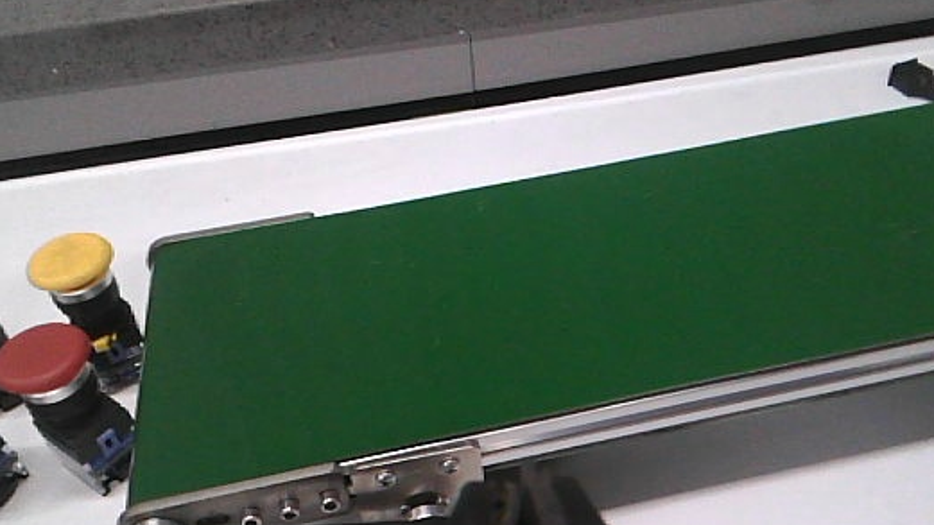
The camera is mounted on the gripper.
> Of the two upright gridlines in a rule-of-thirds overlay, which one, left or right, is more distant from the red button @ (x=42, y=359)?
Right.
> If the hand sits mid-frame, which side of it, left or right, has more room to spare because of the yellow button @ (x=74, y=260)?
Right.
